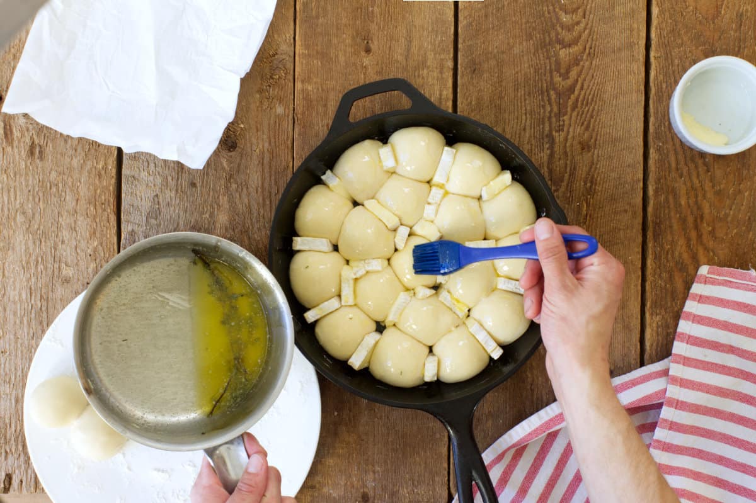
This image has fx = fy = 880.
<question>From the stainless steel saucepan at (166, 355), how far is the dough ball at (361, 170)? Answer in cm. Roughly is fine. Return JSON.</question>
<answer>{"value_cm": 27}</answer>
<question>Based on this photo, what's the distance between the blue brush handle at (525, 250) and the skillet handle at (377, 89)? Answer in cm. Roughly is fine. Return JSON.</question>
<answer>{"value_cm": 22}</answer>
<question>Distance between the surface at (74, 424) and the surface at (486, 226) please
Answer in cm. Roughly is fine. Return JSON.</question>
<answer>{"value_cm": 47}</answer>
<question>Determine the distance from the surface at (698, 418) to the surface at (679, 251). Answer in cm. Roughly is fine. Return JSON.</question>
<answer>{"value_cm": 19}</answer>
